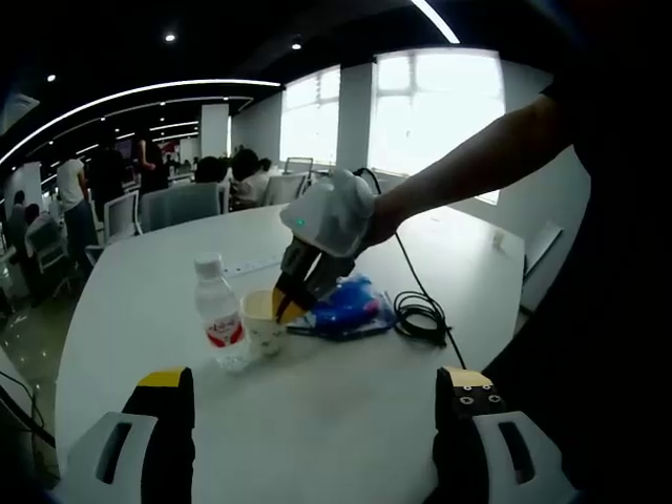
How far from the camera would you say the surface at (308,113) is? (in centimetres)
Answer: 340.8 cm
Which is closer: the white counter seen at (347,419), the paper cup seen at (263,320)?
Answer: the white counter
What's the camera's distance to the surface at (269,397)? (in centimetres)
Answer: 25.8 cm
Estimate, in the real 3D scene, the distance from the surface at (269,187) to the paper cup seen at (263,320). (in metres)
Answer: 1.388 m
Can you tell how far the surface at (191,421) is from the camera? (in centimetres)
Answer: 6.9 cm
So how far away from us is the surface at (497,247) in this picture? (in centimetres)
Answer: 75.7 cm
